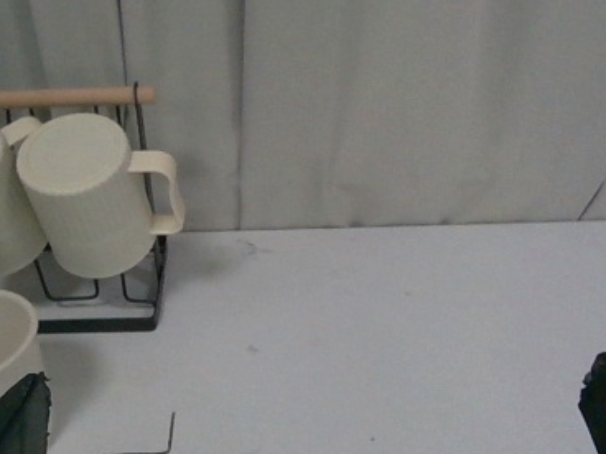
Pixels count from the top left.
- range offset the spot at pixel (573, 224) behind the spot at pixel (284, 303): 12 cm
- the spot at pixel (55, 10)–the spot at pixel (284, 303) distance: 29 cm
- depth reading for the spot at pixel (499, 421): 44 cm
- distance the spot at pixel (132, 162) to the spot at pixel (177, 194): 4 cm
